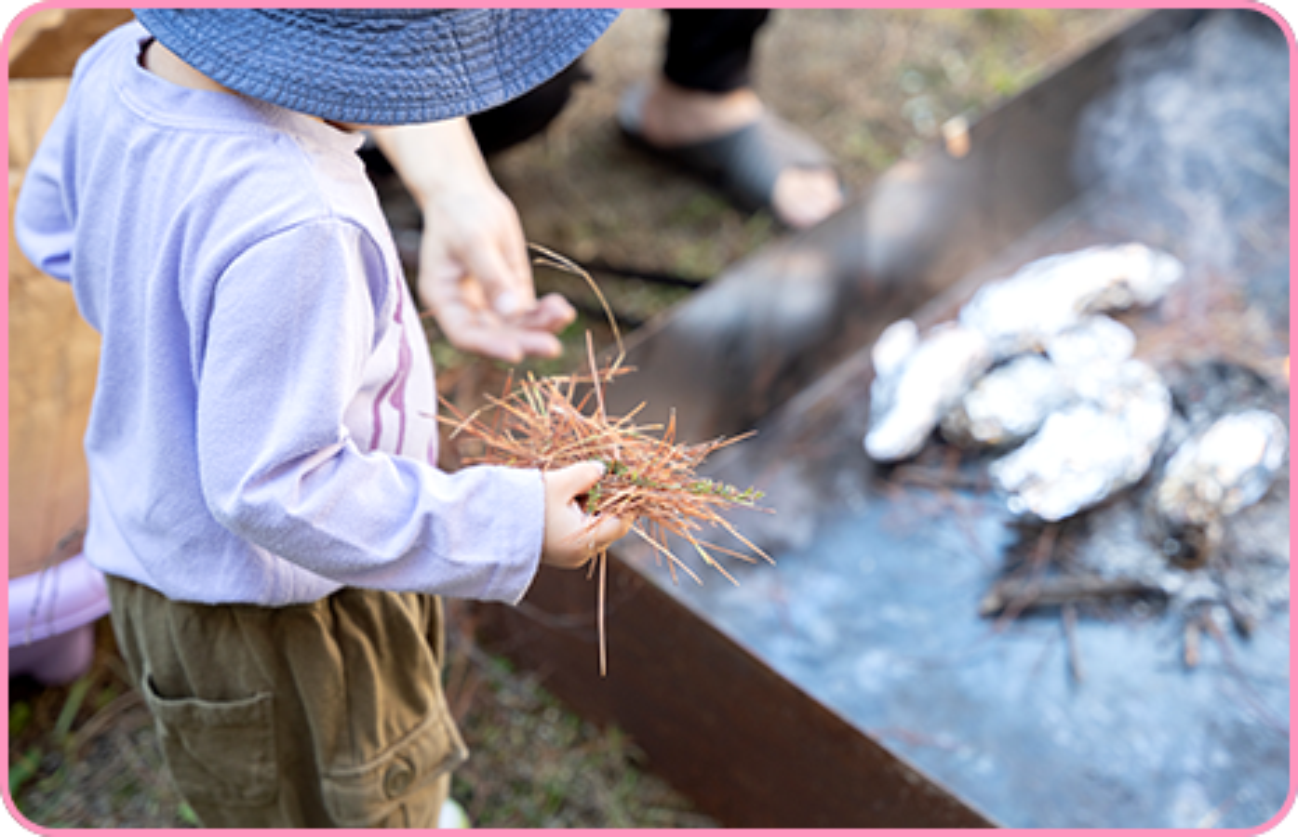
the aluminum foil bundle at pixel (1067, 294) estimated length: 0.18 m
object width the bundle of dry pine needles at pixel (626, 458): 0.17 m
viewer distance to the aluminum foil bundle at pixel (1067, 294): 1.31 m
